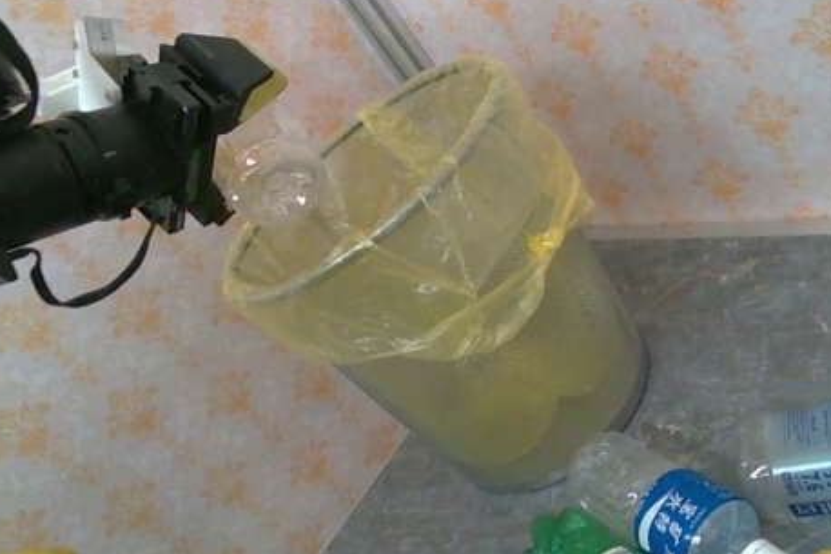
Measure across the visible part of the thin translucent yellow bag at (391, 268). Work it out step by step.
Real size ≈ 22.7 cm
Endpoints: (307, 353), (538, 122)
Apparent size = √((538 - 307)² + (353 - 122)²) = 327 px
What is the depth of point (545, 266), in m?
0.465
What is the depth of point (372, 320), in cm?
46.0
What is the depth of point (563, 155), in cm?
50.5
